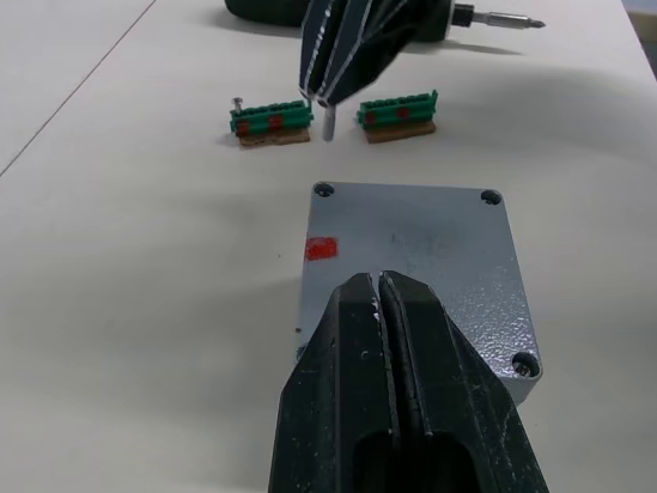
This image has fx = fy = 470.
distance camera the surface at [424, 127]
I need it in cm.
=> 26 centimeters.
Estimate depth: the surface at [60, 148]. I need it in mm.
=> 248 millimeters.
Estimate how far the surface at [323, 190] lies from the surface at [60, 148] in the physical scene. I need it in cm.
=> 17 centimeters.
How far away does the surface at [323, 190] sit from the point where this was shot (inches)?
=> 6 inches.
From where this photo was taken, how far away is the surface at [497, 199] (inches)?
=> 6 inches.
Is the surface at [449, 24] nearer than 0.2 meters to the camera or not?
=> No.
